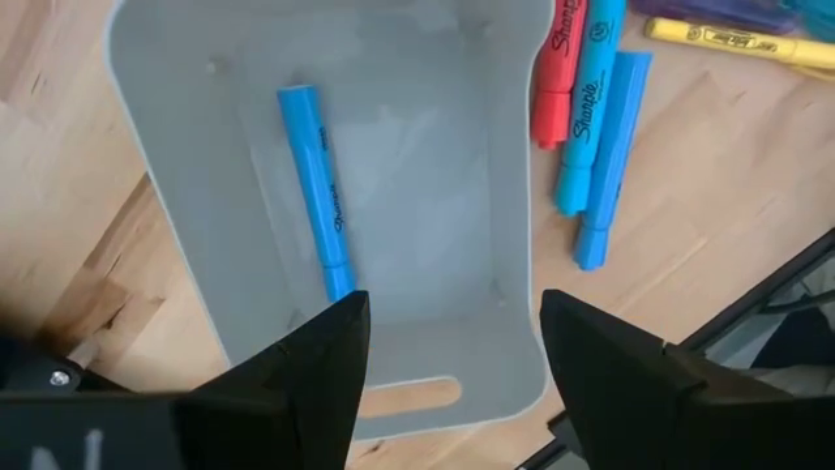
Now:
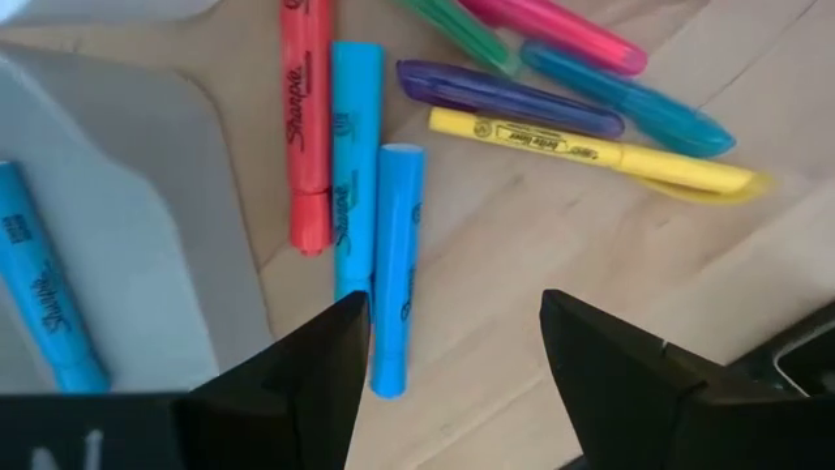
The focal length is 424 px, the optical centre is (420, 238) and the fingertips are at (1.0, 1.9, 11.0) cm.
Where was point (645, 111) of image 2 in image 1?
[815, 10]
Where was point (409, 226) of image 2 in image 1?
[634, 115]
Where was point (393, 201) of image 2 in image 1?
[625, 96]
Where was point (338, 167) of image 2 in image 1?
[589, 69]
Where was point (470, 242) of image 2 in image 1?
[661, 132]
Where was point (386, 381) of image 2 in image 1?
[593, 255]
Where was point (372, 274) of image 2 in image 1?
[594, 163]
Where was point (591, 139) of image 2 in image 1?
[771, 36]
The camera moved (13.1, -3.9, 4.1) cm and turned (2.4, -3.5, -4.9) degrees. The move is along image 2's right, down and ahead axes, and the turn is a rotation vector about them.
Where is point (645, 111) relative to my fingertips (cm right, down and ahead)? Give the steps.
In image 1: (815, 10)
Lens distortion: small
Corrected for the turn = (815, 10) rotated by (-2.4, 3.5, 4.9) degrees = (876, 56)
Disparity in x = 876 − 645 = 231 px
Pixels from centre = 876 − 420 = 456 px
Depth = (focal length × move right − pixels from centre × move ahead) / disparity = (424 × 13.1 − 456 × 4.1) / 231 = (5554.4 − 1869.6) / 231 = 3684.8 / 231 = 16.0 cm
Right of the camera = (x − centre x) × depth / focal length = (645 − 420) × 16.0 / 424 = 8.5 cm
Down from the camera = (y − centre y) × depth / focal length = (111 − 238) × 16.0 / 424 = -4.8 cm
Offset = (right, down, depth) − fingertips = (8.5, -4.8, 16.0) − (1.0, 1.9, 11.0) = (7.5, -6.7, 5.0) cm
Between the fingers? no
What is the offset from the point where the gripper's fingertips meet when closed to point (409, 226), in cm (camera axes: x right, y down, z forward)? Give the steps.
In image 1: (634, 115)
Lens distortion: small
Corrected for the turn = (634, 115) rotated by (-2.4, 3.5, 4.9) degrees = (674, 150)
Disparity in x = 674 − 409 = 265 px
Pixels from centre = 674 − 420 = 254 px
Depth = (focal length × move right − pixels from centre × move ahead) / disparity = (424 × 13.1 − 254 × 4.1) / 265 = (5554.4 − 1041.4) / 265 = 4513 / 265 = 17.0 cm
Right of the camera = (x − centre x) × depth / focal length = (409 − 420) × 17.0 / 424 = -0.4 cm
Down from the camera = (y − centre y) × depth / focal length = (226 − 238) × 17.0 / 424 = -0.5 cm
Offset = (right, down, depth) − fingertips = (-0.4, -0.5, 17.0) − (1.0, 1.9, 11.0) = (-1.4, -2.4, 6.0) cm
Between the fingers? no
